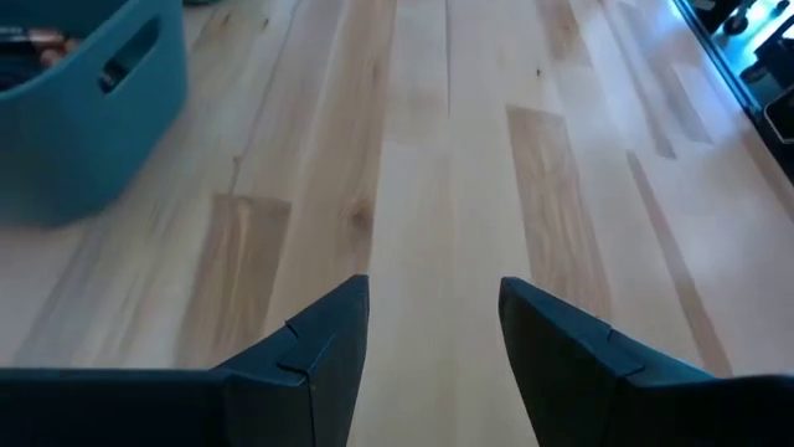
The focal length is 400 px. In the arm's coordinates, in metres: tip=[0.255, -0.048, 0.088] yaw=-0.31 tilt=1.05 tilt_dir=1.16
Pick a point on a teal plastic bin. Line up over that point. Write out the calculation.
Teal plastic bin: at (81, 132)
Where the gripper would land: (392, 390)
Gap right in the image ≈ -0.131 m
Gap up in the image ≈ 0.068 m
Image right, in the arm's axes = (cos(yaw), sin(yaw)) = (cos(-0.31), sin(-0.31)) = (0.952, -0.305)
Image up, in the arm's axes = (-sin(yaw), cos(yaw)) = (0.305, 0.952)
Move = gap right · image right + gap up · image up = -0.131 · (0.952, -0.305) + 0.068 · (0.305, 0.952) = (-0.104, 0.105) m
Goal = tip + move = (0.255, -0.048) + (-0.104, 0.105) = (0.151, 0.057) m
Length of the move = √((-0.104)² + 0.105²) = 0.148 m
Lined up before the move (within 0.02 m)? 0.148 ≥ 0.02, so no
